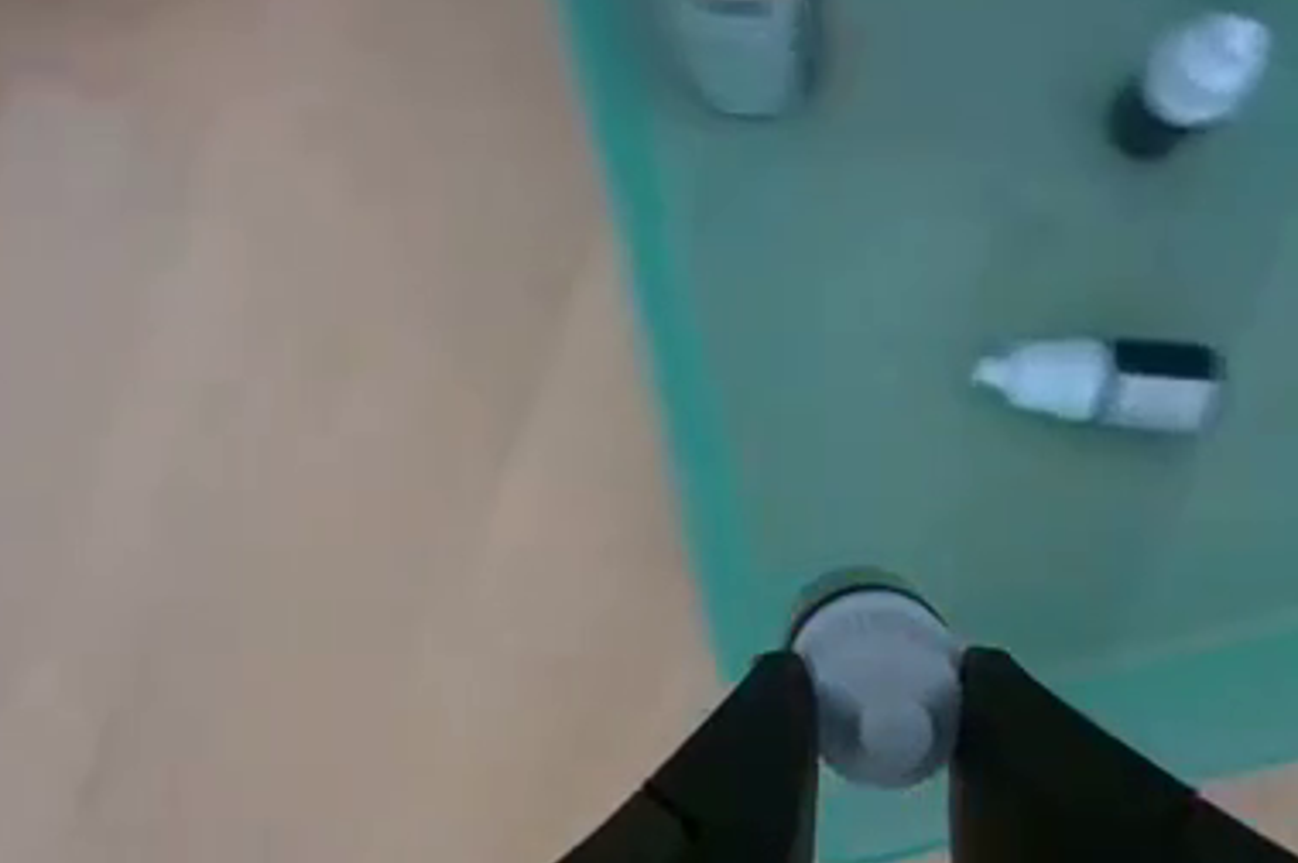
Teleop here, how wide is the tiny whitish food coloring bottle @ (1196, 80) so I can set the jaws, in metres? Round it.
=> 0.02 m
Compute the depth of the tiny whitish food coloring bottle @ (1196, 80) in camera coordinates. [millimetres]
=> 204 mm
